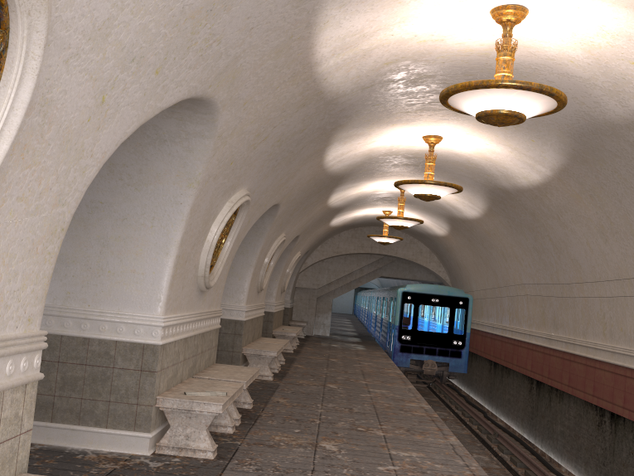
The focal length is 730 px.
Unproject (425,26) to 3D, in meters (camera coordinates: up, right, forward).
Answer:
(1.80, 0.92, 6.27)

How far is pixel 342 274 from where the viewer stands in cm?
2598

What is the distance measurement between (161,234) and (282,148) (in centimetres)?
221

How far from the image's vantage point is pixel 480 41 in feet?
22.2

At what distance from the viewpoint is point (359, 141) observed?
10.5m

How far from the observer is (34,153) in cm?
326

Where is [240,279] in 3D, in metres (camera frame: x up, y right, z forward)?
(-0.70, -1.31, 12.57)

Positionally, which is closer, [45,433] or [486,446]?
[45,433]

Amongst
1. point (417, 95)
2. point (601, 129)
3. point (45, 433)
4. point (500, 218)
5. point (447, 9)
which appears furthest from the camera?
point (500, 218)

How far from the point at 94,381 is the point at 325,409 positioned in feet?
13.8

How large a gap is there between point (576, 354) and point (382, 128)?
5245 mm

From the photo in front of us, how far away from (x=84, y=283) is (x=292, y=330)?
13116 millimetres

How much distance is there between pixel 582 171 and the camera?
30.7 feet

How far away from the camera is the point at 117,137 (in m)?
4.09

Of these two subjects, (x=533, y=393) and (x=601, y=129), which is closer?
(x=601, y=129)

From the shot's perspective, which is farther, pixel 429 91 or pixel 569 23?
pixel 429 91

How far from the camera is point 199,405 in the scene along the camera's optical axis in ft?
21.6

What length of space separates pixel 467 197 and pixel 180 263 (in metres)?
9.10

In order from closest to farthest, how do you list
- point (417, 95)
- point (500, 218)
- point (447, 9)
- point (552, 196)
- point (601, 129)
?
point (447, 9) → point (601, 129) → point (417, 95) → point (552, 196) → point (500, 218)

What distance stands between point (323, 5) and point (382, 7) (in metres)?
0.70

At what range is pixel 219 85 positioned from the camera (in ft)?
16.7

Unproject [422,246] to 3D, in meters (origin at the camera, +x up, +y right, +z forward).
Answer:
(-0.30, 3.59, 25.09)

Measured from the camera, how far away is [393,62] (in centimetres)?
713
